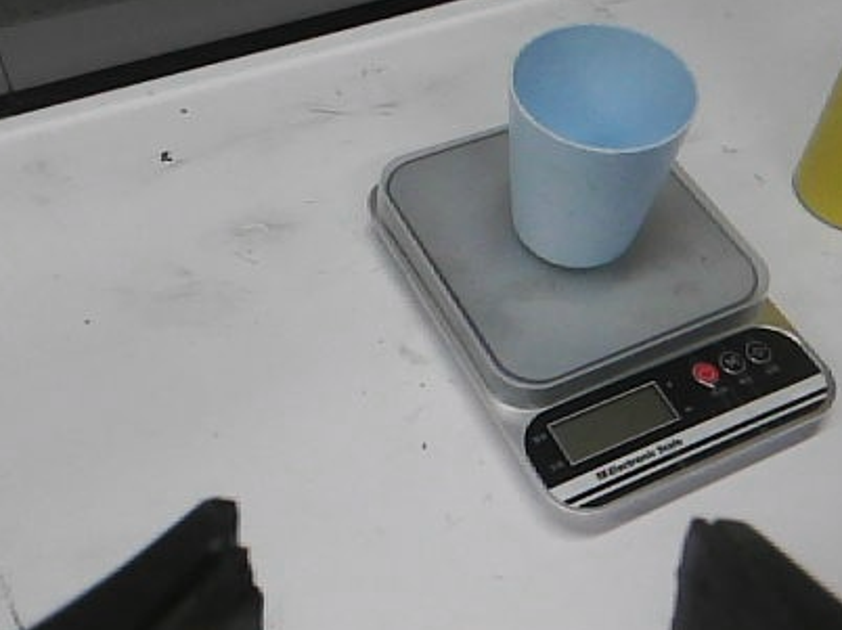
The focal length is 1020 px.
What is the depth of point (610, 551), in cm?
41.7
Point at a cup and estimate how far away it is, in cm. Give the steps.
Location: (600, 93)
Endpoints: (603, 26), (603, 262)
Size in pixels = 262 - 26 = 236 px
Physical size: about 9.8 cm
Depth = focal length * physical size / size in pixels = 1020 * 9.8 / 236 = 42.4 cm
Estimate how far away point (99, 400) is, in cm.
44.1
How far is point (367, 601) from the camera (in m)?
0.396
